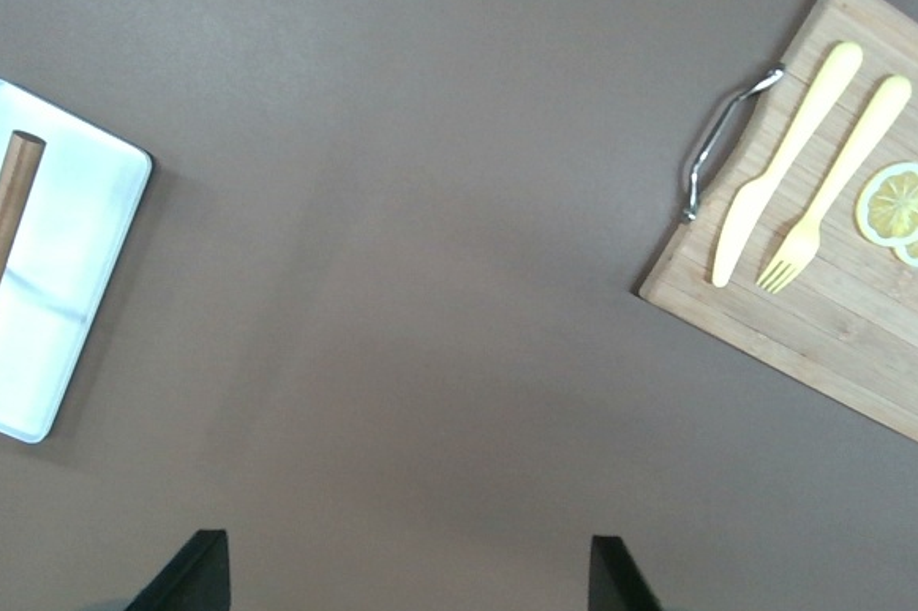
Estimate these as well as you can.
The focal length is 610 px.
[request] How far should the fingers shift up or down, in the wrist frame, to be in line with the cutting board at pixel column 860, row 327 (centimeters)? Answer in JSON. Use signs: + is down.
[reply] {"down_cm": -4.4}
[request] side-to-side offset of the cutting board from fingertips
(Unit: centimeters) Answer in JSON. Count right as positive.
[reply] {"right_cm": 32.0}
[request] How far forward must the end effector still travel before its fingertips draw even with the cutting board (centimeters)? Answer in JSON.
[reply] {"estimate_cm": 29.9}
